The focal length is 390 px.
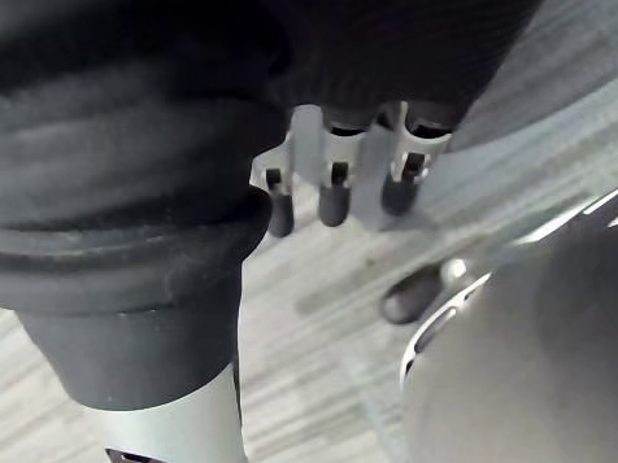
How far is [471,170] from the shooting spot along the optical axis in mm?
585

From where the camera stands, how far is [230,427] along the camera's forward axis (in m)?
0.135

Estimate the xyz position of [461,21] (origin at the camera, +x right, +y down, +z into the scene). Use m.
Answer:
(0.027, -0.037, 0.075)

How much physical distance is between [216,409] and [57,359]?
6.0 cm

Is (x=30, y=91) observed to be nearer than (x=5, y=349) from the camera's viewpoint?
Yes

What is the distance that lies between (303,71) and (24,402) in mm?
1092

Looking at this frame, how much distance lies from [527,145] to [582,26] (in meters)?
0.171

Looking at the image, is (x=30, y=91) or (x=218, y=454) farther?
(x=218, y=454)

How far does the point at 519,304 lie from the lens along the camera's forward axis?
158 millimetres

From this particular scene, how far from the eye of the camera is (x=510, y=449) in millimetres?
109

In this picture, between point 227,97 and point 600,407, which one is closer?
point 227,97

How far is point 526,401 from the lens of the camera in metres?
0.115

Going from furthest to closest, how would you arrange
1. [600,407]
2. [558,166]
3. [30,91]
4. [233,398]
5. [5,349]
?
1. [5,349]
2. [558,166]
3. [233,398]
4. [600,407]
5. [30,91]

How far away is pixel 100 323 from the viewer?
6.9 centimetres

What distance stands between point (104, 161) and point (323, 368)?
2.121 ft

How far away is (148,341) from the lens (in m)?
0.072

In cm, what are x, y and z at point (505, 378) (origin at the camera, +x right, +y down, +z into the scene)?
(6.8, 5.1, 13.1)

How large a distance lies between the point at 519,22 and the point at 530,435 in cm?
10.5

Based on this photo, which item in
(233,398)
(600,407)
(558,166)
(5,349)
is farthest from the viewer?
(5,349)

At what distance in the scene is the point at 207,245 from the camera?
0.063 m

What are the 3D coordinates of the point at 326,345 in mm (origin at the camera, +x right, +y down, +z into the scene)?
(29, 193, 646)

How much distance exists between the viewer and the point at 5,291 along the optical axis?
0.203 ft

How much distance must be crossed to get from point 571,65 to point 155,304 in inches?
26.29
